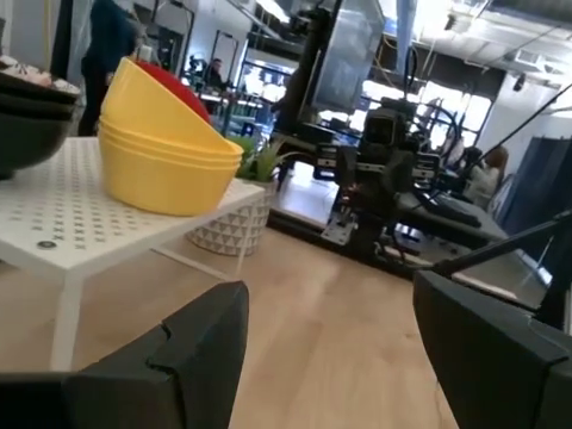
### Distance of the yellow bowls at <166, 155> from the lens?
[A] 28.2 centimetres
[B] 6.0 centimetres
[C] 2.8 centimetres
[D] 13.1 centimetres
[A]

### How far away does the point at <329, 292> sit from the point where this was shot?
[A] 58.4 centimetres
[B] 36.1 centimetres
[A]

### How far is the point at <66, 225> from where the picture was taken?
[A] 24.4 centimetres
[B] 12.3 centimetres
[A]

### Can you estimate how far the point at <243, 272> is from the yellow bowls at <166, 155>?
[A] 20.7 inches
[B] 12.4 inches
[B]

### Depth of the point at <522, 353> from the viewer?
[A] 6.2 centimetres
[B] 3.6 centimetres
[A]

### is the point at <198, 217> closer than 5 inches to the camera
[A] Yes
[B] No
[B]

